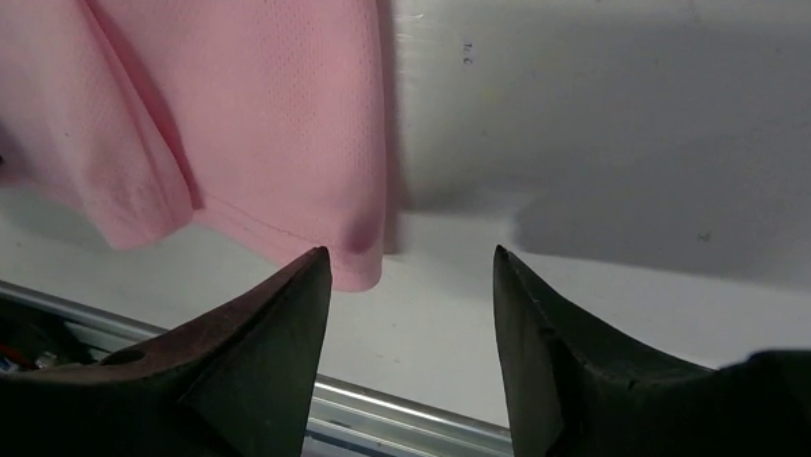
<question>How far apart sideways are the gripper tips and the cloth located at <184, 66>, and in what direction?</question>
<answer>left by 6.3 cm</answer>
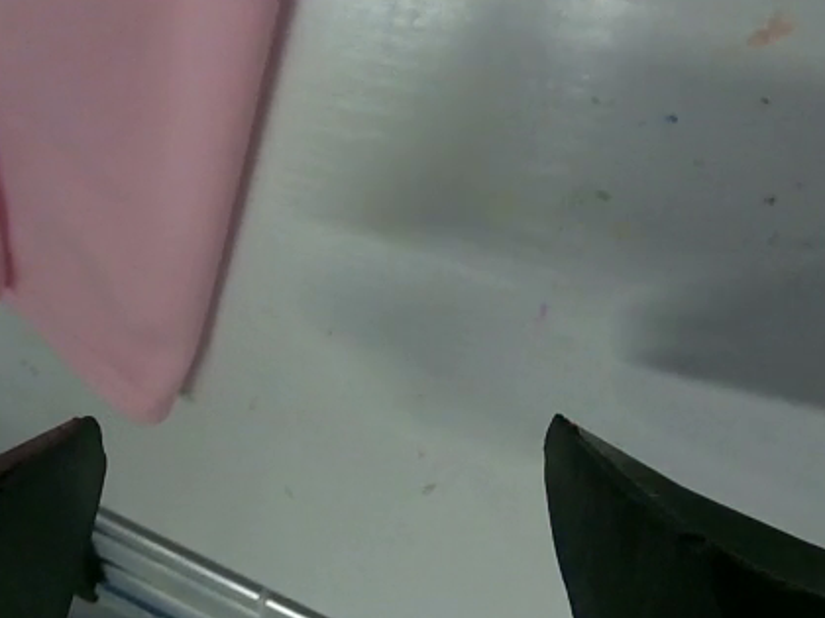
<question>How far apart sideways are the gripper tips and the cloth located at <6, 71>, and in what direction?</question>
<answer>left by 8.3 cm</answer>
